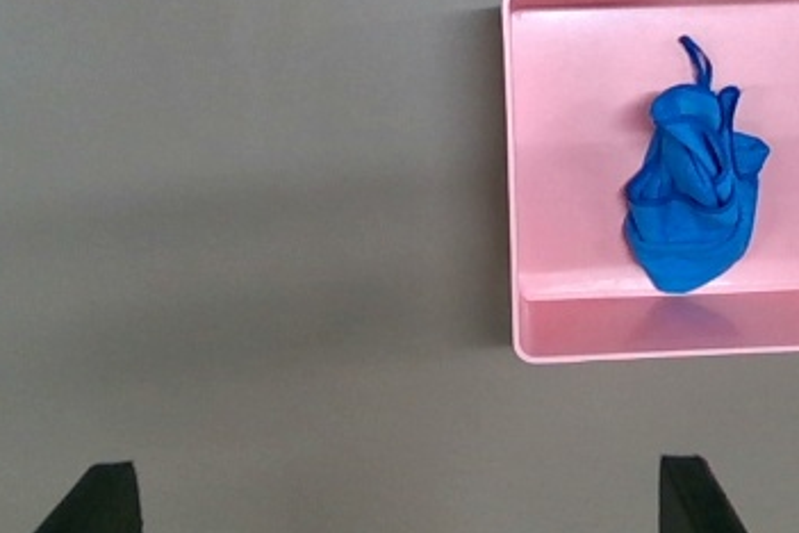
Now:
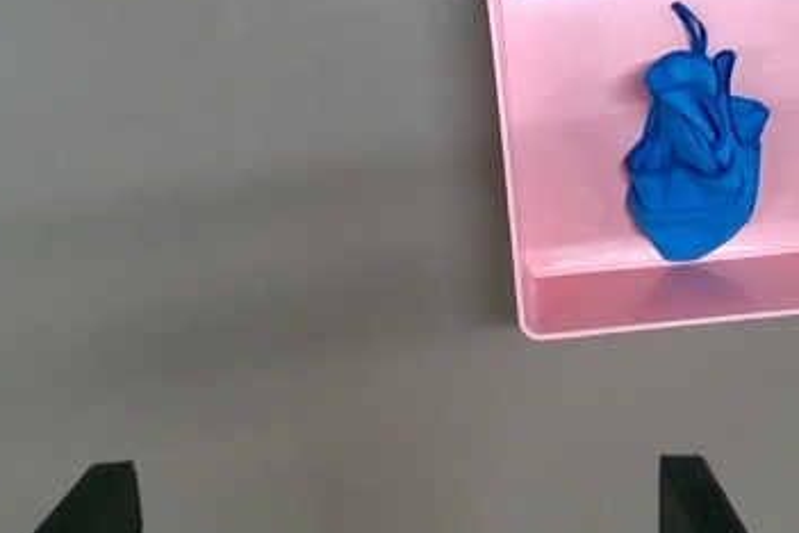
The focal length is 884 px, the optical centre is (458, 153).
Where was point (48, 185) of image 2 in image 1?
[43, 179]
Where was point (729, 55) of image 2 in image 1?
[734, 91]
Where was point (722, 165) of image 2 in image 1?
[721, 199]
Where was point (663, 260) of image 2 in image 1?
[656, 290]
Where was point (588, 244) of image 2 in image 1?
[583, 270]
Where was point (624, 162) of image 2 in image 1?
[624, 191]
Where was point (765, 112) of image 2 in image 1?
[765, 150]
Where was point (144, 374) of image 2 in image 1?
[127, 376]
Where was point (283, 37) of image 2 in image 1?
[292, 45]
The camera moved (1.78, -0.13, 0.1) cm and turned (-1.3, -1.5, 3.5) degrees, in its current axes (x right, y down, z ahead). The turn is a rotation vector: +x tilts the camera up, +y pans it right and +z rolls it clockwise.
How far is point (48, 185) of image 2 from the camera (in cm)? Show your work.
Same point in image 1: (43, 179)
Lens distortion: small
Corrected for the turn = (43, 179) rotated by (1.3, 1.5, -3.5) degrees = (73, 183)
Parallax in x = 73 - 48 = 25 px
Pixels from centre = 73 - 458 = -385 px
Depth = (focal length × move right - pixels from centre × move ahead) / parallax = (884 × 1.78 - (-385) × 0.1) / 25 = (1573.52 - (-38.5)) / 25 = 1612.02 / 25 = 64.5 cm
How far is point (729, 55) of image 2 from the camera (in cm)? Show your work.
Same point in image 1: (734, 91)
Lens distortion: small
Corrected for the turn = (734, 91) rotated by (1.3, 1.5, -3.5) degrees = (755, 53)
Parallax in x = 755 - 729 = 26 px
Pixels from centre = 755 - 458 = 297 px
Depth = (focal length × move right - pixels from centre × move ahead) / parallax = (884 × 1.78 - 297 × 0.1) / 26 = (1573.52 - 29.7) / 26 = 1543.82 / 26 = 59.4 cm
